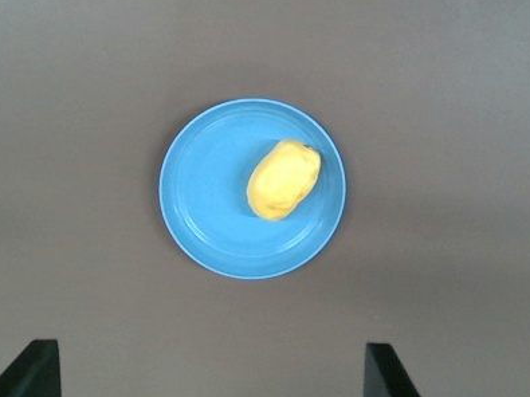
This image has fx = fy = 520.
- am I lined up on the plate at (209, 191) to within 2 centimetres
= No.
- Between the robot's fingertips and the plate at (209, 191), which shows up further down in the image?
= The robot's fingertips.
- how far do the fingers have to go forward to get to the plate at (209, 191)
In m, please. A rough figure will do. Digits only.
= 0.41
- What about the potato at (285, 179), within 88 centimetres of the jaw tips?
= Yes.
